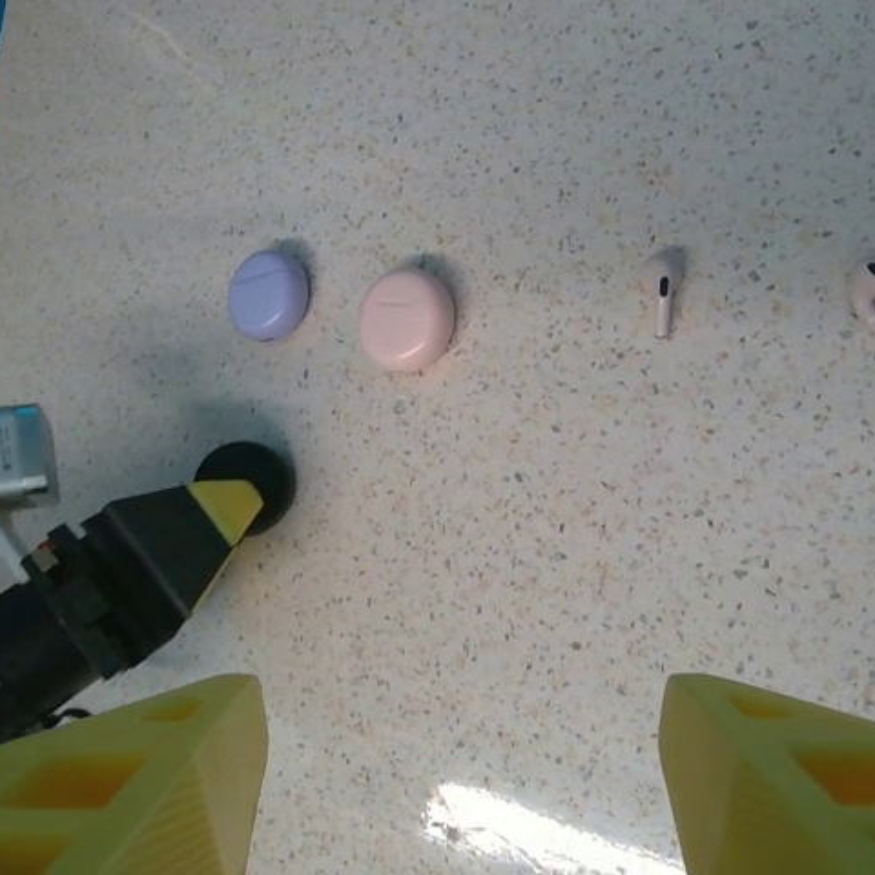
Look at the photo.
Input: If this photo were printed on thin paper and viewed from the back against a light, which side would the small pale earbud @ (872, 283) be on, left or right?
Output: left
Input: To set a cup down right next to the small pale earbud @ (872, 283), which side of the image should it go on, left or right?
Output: right
